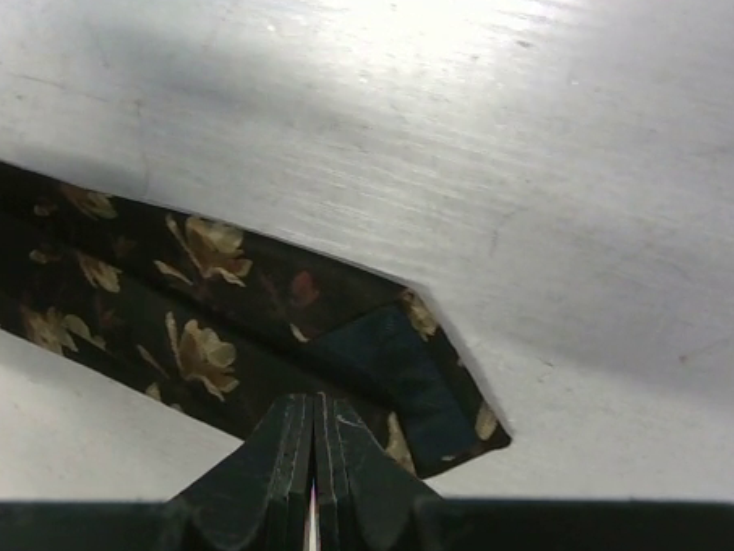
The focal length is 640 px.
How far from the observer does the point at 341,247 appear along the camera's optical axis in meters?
0.19

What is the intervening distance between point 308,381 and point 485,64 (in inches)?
4.16

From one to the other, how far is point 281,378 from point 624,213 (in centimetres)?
11.1

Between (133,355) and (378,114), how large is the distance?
11.9 cm

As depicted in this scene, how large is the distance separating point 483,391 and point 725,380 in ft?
0.20

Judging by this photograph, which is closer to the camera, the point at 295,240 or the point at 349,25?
the point at 349,25

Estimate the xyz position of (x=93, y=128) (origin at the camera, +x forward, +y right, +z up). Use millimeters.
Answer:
(207, -91, 49)

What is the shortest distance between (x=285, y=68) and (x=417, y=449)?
121 mm

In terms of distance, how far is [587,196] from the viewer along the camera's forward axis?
16.7 centimetres

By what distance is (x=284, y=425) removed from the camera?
113mm

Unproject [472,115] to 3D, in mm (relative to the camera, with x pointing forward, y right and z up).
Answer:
(170, 27, 41)

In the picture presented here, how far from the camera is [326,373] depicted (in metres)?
0.20

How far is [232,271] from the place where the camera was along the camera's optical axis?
0.20 m

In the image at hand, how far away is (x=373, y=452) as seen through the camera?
0.10 metres

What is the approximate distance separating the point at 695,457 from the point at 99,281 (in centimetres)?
19.3

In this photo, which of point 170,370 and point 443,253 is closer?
point 443,253

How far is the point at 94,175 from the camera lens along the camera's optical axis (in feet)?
0.70

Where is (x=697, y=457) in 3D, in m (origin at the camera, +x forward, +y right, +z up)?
(0.180, 0.091, -0.050)

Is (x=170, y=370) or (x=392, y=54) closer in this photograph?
(x=392, y=54)

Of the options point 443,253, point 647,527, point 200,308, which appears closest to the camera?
point 647,527

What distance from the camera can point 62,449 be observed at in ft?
0.87

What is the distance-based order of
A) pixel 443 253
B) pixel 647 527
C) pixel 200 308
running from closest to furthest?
pixel 647 527, pixel 443 253, pixel 200 308

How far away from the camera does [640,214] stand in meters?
0.17
